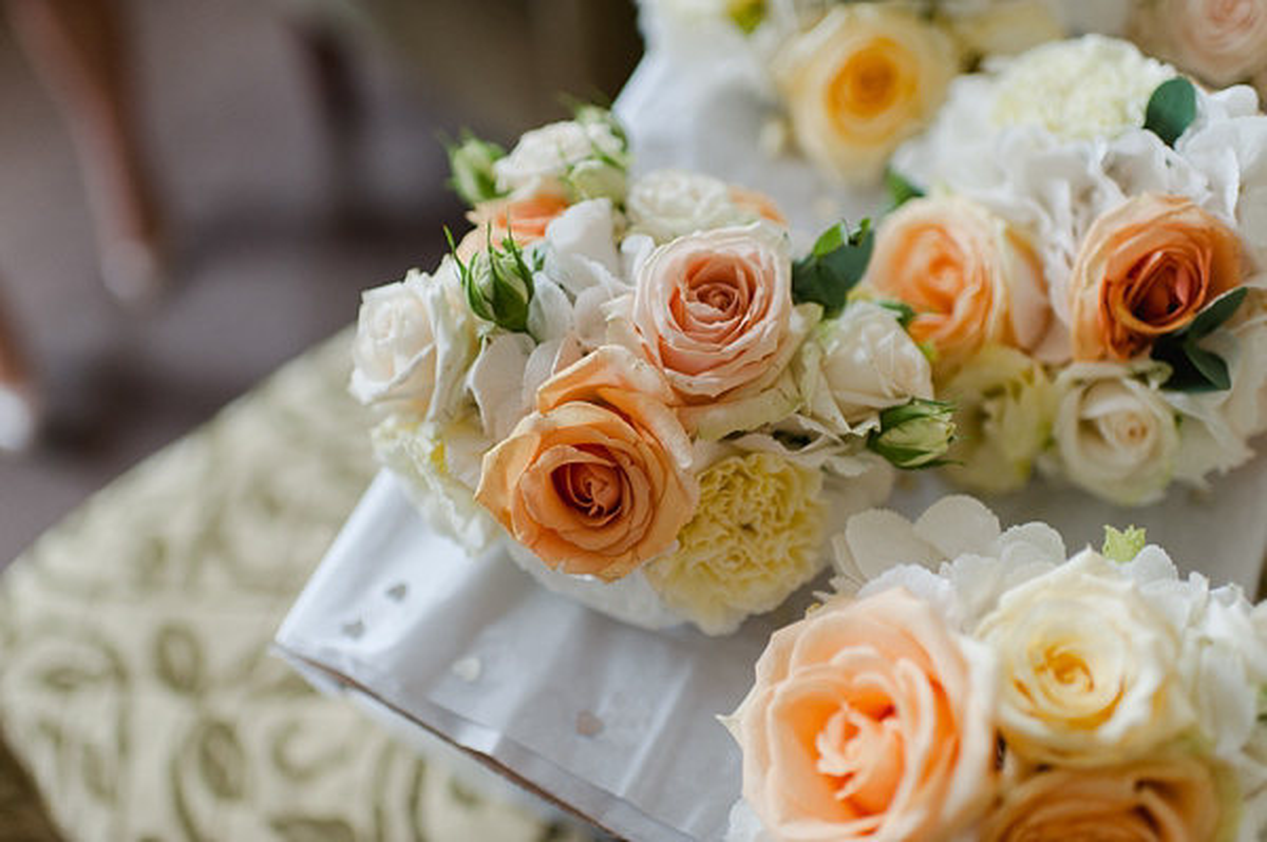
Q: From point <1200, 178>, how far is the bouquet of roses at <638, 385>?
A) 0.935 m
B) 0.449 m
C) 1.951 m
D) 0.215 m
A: D)
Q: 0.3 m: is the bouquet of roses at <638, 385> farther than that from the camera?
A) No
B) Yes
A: B)
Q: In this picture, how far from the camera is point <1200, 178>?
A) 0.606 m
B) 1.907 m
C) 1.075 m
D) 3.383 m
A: A)
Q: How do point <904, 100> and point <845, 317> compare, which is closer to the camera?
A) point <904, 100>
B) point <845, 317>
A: B)
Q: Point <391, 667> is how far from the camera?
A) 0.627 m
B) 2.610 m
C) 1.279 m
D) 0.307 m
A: A)
